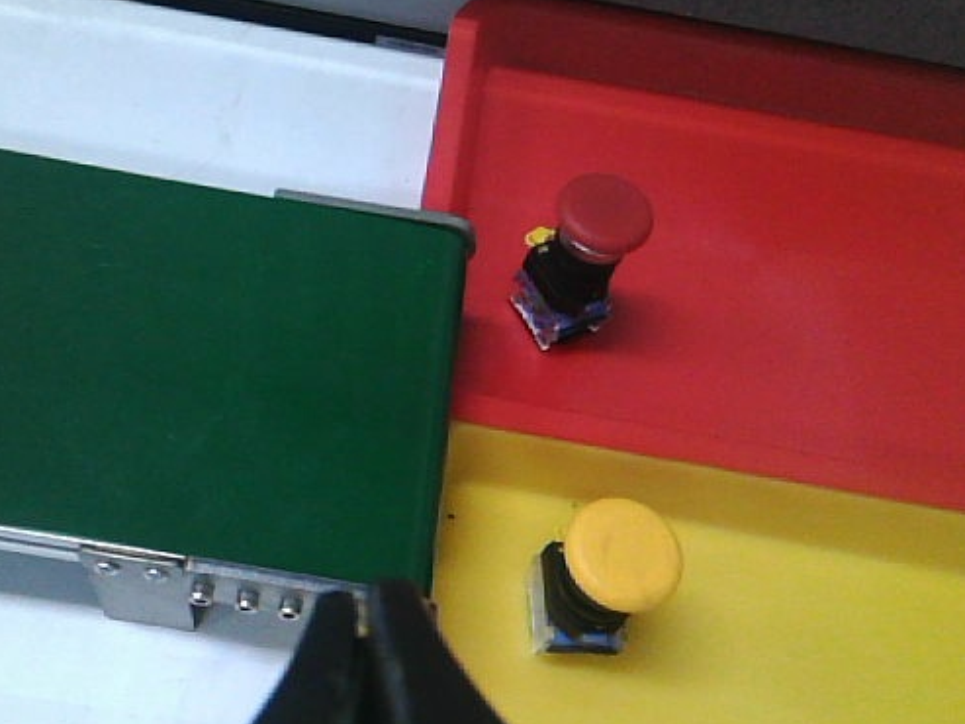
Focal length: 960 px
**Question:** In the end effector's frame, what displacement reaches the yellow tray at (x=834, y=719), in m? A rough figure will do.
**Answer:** 0.17 meters to the right, 0.17 meters down, 0.20 meters forward

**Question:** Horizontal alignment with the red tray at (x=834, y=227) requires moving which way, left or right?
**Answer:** right

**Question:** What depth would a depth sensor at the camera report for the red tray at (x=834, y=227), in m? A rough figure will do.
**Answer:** 0.48 meters

